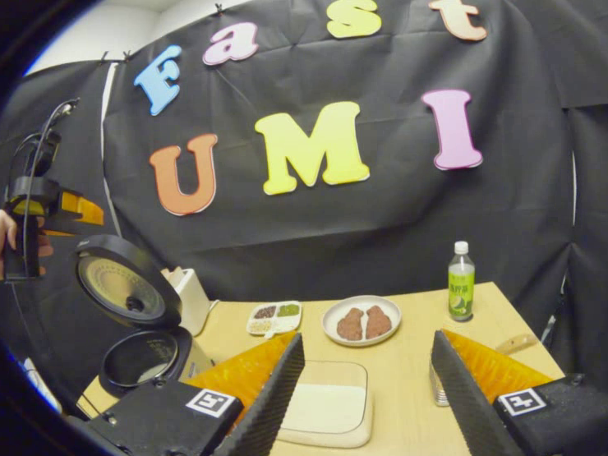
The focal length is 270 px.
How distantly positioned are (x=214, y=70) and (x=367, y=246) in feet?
3.141

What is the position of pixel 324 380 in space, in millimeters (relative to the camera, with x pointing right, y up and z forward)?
(21, -312, 402)

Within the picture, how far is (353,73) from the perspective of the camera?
749 millimetres

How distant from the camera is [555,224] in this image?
610 mm

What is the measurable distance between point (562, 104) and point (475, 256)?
2.541 feet

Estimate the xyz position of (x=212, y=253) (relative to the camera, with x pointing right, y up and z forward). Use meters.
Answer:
(-0.354, -0.105, 0.961)

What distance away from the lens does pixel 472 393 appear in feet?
0.207

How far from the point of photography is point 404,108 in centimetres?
73.9

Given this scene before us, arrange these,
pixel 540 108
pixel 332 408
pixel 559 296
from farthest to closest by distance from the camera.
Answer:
pixel 559 296, pixel 540 108, pixel 332 408

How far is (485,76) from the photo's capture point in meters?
0.604

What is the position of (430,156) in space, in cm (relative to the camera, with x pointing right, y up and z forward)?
(39.2, 26.6, 74.3)

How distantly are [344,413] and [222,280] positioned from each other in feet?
2.524

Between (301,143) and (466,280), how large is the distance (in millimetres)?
689

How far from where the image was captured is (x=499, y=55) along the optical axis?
1.818ft

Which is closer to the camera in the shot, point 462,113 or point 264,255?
point 462,113

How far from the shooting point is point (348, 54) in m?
0.729

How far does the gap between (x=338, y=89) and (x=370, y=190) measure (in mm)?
417

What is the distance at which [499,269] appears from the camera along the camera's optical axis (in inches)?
28.91

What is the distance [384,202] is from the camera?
819 mm

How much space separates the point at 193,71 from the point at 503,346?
136.2 centimetres

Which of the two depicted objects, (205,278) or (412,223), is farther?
(205,278)

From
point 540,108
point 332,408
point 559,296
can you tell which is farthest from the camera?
point 559,296
